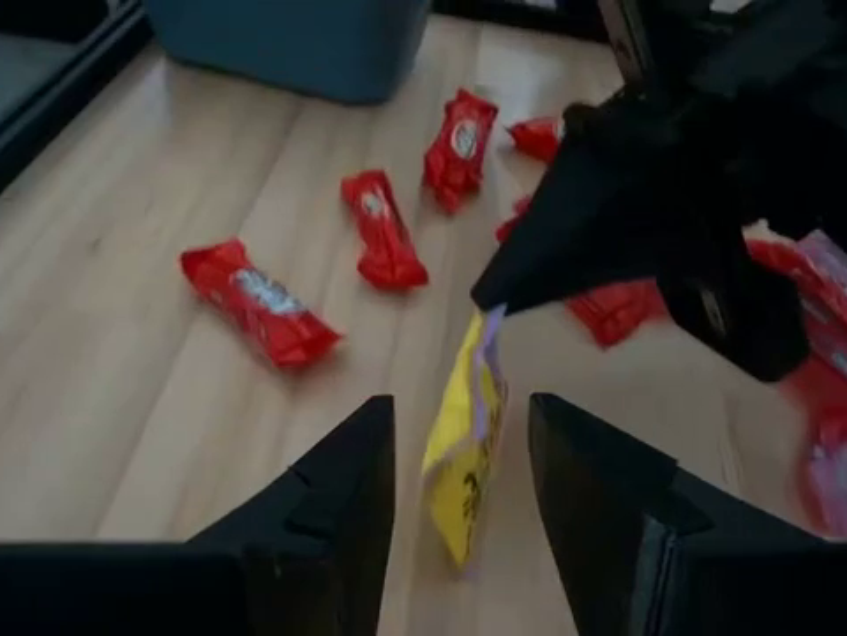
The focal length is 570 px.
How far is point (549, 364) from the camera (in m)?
0.274
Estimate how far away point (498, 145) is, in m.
0.388
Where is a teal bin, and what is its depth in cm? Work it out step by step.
Pixel: (330, 50)
Edges: (168, 52), (415, 52)
Size in the image = 415 - 168 = 247 px
Physical size ~ 17.3 cm
Distance = focal length * physical size / size in the image = 570 * 17.3 / 247 = 39.9 cm
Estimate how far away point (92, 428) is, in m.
0.228
